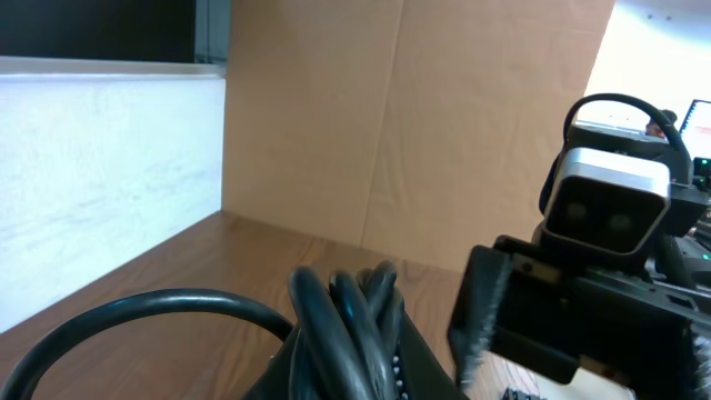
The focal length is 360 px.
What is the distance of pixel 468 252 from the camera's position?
89.9 centimetres

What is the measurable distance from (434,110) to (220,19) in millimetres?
578

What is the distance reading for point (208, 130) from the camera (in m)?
0.902

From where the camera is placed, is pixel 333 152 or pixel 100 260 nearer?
pixel 100 260

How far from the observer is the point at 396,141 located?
86.2 cm

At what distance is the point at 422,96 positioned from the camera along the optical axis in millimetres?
822

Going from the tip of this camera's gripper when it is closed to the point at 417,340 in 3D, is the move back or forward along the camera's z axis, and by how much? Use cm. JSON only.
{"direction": "back", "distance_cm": 2.2}

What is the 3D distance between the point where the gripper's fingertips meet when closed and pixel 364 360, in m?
0.028

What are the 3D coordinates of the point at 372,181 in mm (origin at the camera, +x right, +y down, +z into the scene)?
(36, -46, 903)

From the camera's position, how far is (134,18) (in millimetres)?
732

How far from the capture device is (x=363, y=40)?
816 millimetres

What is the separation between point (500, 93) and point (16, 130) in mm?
848

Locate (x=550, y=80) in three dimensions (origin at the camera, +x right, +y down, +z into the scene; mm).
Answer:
(409, -255, 762)

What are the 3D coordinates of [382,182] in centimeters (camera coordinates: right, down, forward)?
(6.1, -4.3, 89.7)

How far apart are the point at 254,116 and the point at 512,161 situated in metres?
0.641

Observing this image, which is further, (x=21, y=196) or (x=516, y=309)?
(x=21, y=196)

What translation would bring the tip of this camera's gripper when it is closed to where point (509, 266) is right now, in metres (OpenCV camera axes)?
(0.083, 0.002, 0.100)

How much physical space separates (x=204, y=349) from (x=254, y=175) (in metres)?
0.513

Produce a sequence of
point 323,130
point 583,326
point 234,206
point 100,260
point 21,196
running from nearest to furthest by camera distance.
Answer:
point 583,326
point 21,196
point 100,260
point 323,130
point 234,206

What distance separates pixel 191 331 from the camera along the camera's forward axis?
594 millimetres

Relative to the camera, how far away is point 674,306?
0.574 feet

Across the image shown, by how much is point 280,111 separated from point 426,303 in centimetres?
57.8

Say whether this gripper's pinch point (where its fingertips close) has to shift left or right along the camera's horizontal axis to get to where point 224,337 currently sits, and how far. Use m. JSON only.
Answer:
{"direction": "left", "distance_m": 0.220}

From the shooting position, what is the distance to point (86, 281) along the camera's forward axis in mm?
649

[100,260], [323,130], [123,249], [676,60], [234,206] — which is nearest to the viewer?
[100,260]

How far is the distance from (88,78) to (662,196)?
732mm

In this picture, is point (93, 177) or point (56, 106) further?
point (93, 177)
